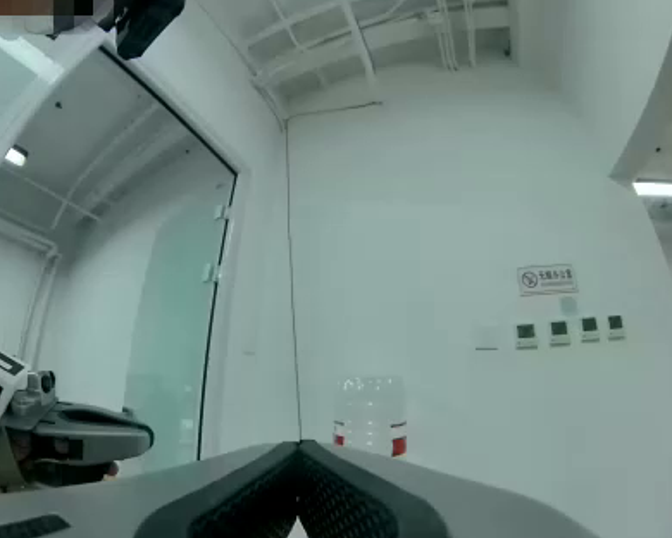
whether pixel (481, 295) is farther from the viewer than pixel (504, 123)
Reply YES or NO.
NO

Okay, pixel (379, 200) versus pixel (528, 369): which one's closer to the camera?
Pixel (528, 369), I think.

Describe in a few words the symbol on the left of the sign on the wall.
a crossed-out cigarette in a circle (no smoking)

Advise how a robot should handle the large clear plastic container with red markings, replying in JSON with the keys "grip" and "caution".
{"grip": "hold it firmly around the body or neck and keep it steady", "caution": "it may be heavy if full, and the thin plastic can dent if squeezed too hard"}

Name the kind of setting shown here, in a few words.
indoor room with white walls and a glass door

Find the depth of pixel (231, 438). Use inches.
35.0in or so.

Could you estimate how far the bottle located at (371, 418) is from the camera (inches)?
27.4in or so.

